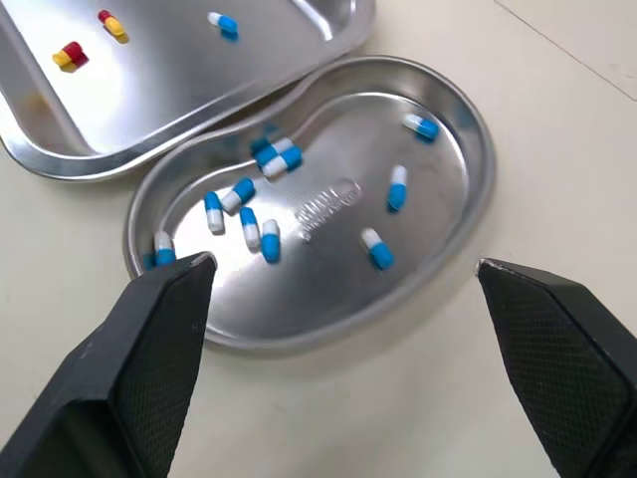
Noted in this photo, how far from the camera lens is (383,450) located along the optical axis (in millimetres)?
148

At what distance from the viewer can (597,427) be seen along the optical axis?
0.062 m

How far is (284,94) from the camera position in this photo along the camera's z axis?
0.199 metres

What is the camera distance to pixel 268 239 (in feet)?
0.596

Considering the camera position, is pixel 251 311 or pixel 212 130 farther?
pixel 212 130

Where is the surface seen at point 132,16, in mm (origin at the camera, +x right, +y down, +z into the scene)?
(-119, -144, 246)

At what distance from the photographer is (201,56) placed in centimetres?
23.4

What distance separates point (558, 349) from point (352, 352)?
0.102m

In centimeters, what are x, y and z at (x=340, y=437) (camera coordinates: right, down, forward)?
(0.9, 7.6, 15.1)

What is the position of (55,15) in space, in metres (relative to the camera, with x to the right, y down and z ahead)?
(-0.168, -0.145, 0.245)

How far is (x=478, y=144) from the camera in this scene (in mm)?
189

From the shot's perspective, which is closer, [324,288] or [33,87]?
[324,288]

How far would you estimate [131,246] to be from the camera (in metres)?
0.159

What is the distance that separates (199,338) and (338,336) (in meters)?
0.072

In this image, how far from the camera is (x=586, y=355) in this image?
63mm

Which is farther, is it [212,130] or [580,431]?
[212,130]

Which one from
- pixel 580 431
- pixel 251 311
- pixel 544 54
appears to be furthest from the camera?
pixel 544 54

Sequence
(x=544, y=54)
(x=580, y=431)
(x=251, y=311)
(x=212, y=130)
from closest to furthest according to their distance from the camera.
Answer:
(x=580, y=431)
(x=251, y=311)
(x=212, y=130)
(x=544, y=54)

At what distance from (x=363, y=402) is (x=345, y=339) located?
0.086 ft

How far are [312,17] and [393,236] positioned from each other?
0.159 metres

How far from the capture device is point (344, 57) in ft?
0.671

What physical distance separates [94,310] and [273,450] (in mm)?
99

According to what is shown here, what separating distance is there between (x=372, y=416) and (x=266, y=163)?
0.415ft
